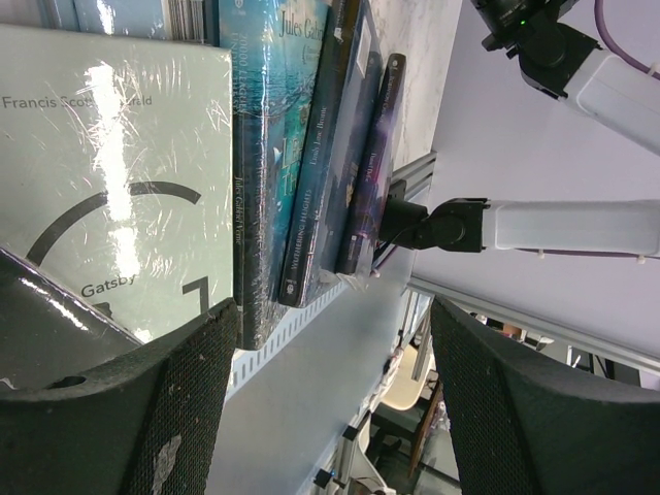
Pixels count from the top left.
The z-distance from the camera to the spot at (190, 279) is 21.7 centimeters.
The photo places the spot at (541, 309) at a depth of 82.1 centimeters.
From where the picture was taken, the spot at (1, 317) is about 13.5 centimeters away.
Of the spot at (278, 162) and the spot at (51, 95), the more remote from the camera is the spot at (278, 162).
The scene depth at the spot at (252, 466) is 44.8 centimeters.
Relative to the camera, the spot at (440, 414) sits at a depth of 379.9 centimeters.
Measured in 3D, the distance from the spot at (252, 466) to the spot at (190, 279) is 32.4 centimeters.
